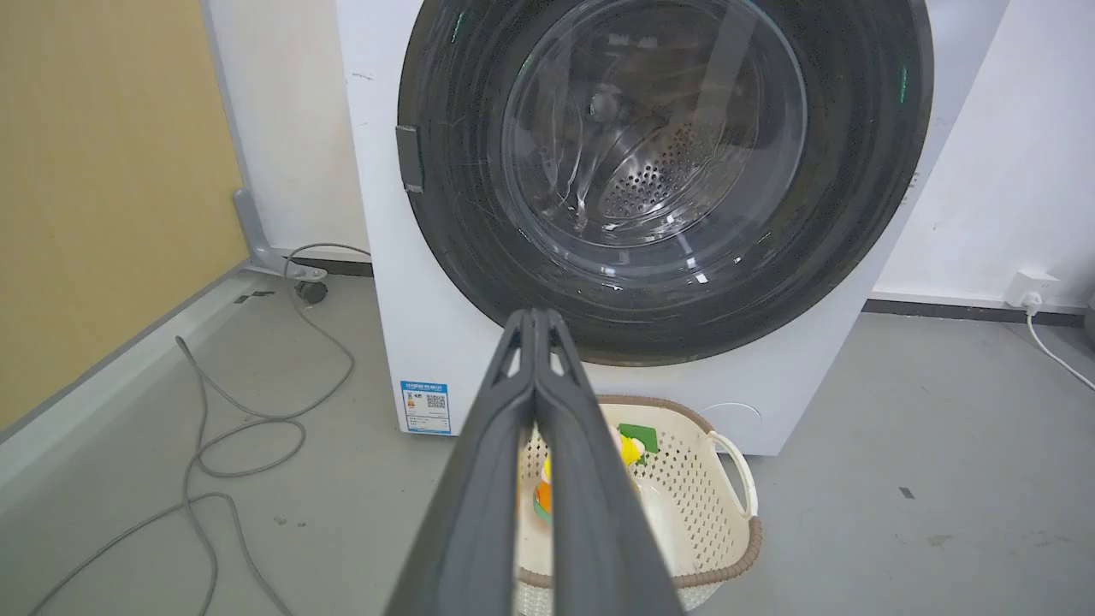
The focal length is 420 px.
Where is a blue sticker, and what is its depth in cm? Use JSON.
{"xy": [423, 394], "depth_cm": 62.9}
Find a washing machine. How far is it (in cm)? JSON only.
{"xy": [644, 161], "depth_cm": 48.7}
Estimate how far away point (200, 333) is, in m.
0.930
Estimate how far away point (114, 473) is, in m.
0.622
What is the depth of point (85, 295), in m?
0.672
